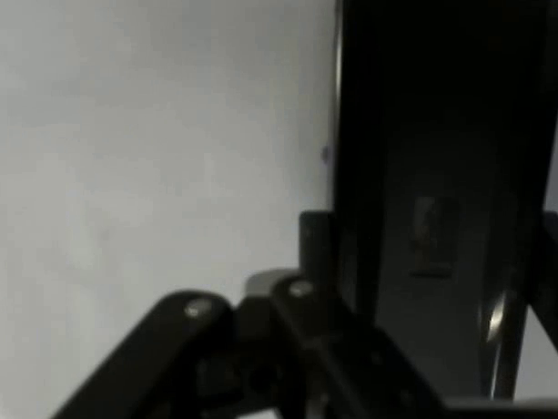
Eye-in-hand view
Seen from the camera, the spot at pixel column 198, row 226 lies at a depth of 18 centimeters.
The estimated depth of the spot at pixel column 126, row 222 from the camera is 18 centimeters.
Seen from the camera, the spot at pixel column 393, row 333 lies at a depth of 16 centimeters.
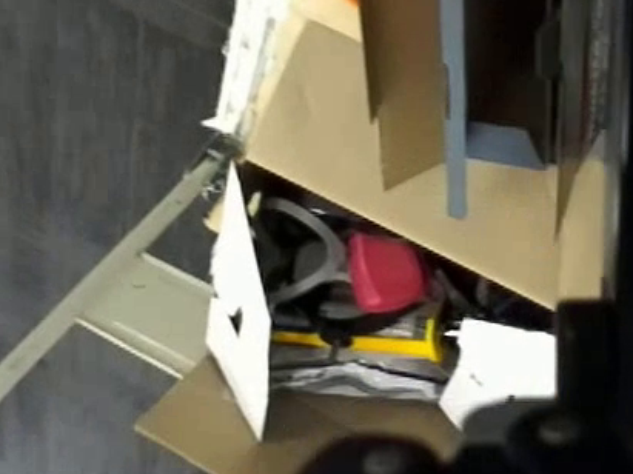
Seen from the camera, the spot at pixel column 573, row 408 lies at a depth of 12 centimeters.
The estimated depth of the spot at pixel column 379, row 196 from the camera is 114 centimeters.
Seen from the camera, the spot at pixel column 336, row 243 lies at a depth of 123 centimeters.
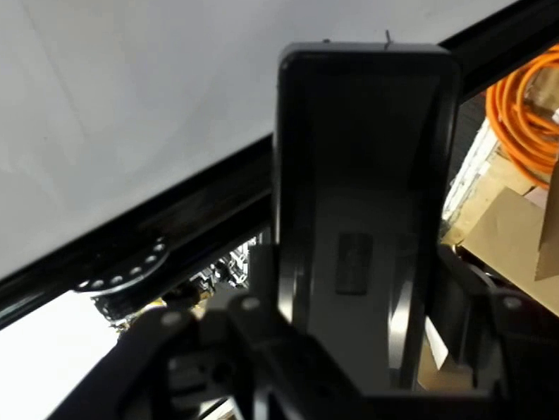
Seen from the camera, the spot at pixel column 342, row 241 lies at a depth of 16 centimeters.
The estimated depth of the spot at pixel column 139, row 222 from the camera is 30 centimeters.
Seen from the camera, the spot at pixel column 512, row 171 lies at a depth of 119 centimeters.
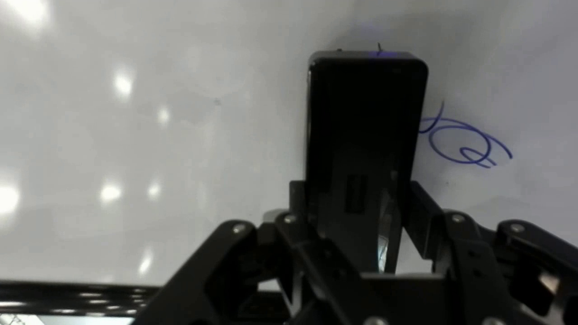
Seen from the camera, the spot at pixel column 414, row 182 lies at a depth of 16 centimeters.
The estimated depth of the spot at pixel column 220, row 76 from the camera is 17 centimeters.
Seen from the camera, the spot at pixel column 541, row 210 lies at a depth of 21 centimeters.
